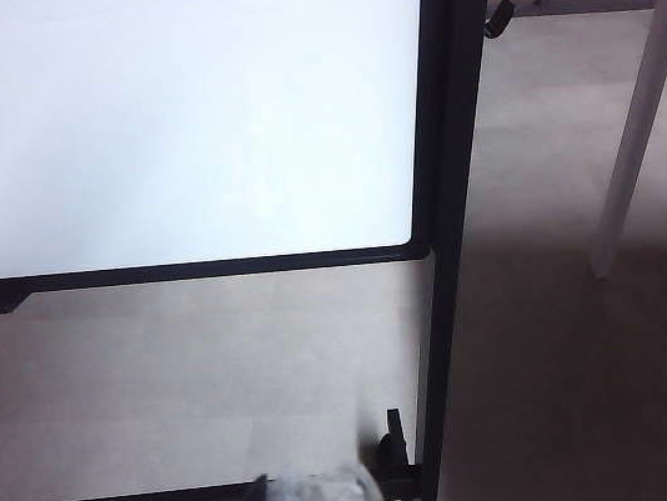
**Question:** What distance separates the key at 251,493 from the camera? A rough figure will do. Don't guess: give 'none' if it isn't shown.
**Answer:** none

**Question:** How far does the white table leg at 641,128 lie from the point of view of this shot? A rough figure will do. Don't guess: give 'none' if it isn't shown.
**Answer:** approx. 119 cm

